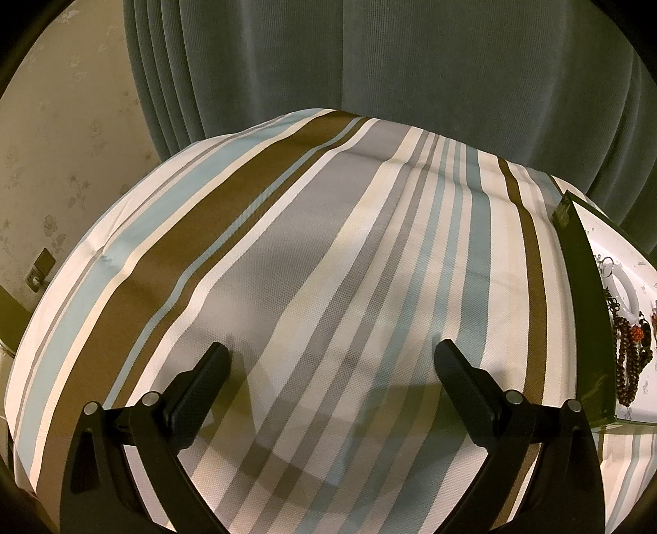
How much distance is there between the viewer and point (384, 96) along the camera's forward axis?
462 mm

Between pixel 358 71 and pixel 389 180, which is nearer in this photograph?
pixel 389 180

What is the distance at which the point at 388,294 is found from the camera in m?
0.131

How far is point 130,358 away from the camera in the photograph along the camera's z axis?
0.344 feet

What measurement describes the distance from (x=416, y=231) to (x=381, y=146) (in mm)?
149

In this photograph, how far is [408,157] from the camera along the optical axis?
247 mm

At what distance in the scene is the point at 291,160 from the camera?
215 millimetres

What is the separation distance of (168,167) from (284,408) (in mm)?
269

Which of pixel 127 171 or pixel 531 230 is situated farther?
pixel 127 171

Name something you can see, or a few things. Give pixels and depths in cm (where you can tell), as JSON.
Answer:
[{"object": "striped cloth", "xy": [311, 255], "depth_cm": 14.7}, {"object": "white bangle", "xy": [626, 287]}, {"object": "dark-walled tray", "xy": [575, 263]}]

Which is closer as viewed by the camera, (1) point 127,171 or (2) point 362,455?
(2) point 362,455

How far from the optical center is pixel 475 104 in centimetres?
38.1

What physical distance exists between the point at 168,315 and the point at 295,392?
0.087 m

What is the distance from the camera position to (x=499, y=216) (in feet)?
0.568

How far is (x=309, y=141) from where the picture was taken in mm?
251

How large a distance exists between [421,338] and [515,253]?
0.360 feet

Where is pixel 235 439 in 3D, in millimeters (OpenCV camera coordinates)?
(-43, 75, 88)

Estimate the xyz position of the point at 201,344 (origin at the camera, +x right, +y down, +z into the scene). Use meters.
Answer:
(-0.068, 0.038, 0.114)
